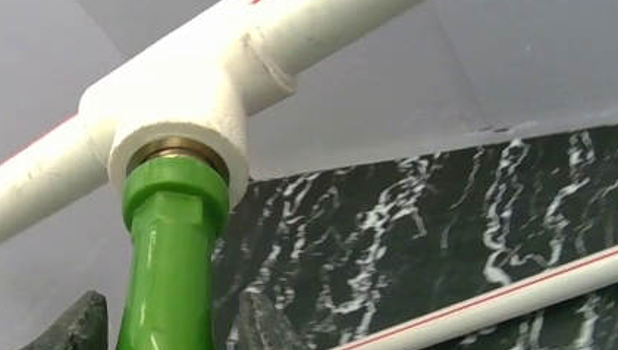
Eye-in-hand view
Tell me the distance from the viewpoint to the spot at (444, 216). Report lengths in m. 0.662 metres
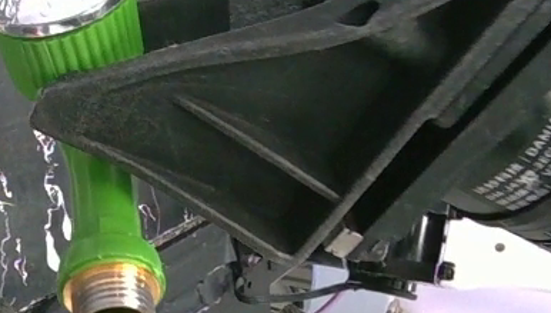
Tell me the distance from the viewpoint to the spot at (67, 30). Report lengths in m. 0.141 metres
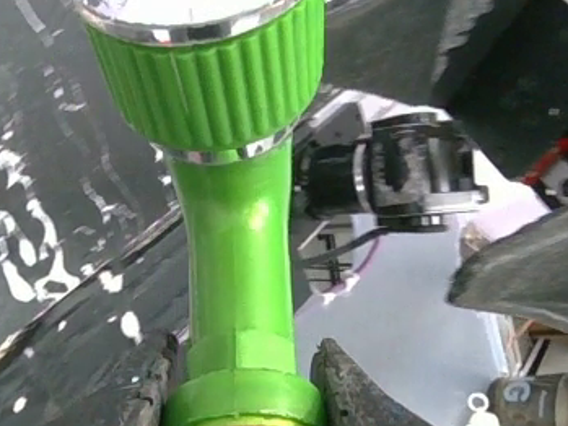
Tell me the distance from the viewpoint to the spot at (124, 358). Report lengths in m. 0.443 metres
